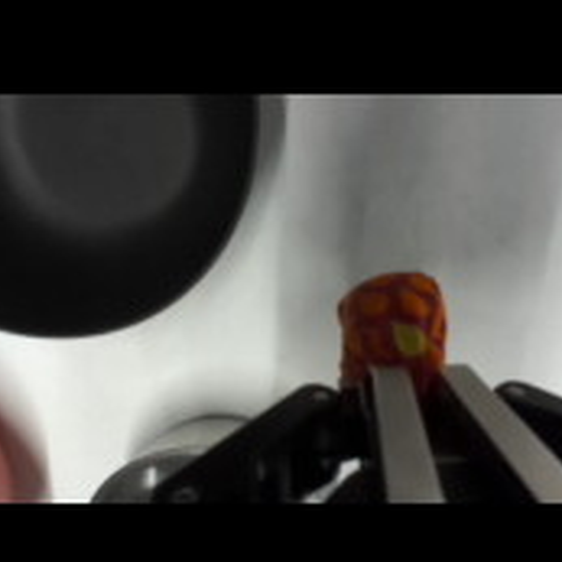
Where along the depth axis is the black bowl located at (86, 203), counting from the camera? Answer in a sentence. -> Along the camera's viewing axis, the black bowl located at (86, 203) is 20.9 centimeters out.
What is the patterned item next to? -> Your gripper's fingers
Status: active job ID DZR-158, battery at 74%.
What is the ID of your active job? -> The active job ID is DZR-158.
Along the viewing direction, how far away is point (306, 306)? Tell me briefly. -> The image puts point (306, 306) at a depth of 20.9 centimeters.
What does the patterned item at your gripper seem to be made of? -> It seems to be made of fabric.
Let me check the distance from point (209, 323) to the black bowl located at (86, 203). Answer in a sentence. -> The segment joining point (209, 323) and the black bowl located at (86, 203) has a length of 8.6 centimeters.
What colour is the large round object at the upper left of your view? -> Black
